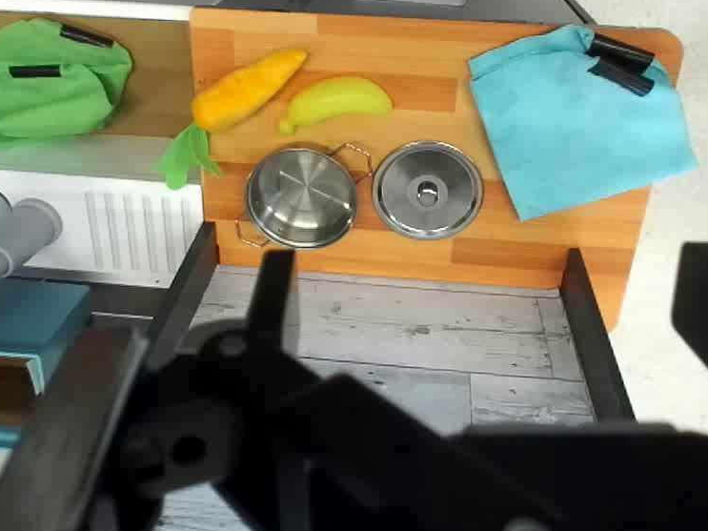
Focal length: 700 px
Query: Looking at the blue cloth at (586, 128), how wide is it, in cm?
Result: Approx. 14.5 cm
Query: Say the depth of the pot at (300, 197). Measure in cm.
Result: Approx. 62.2 cm
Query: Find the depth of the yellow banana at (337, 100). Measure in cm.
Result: Approx. 56.0 cm
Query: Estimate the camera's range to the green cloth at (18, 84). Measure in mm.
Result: Approx. 669 mm
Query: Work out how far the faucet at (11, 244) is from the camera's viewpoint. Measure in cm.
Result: Approx. 59.4 cm
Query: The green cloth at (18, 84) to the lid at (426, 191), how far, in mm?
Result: Approx. 403 mm
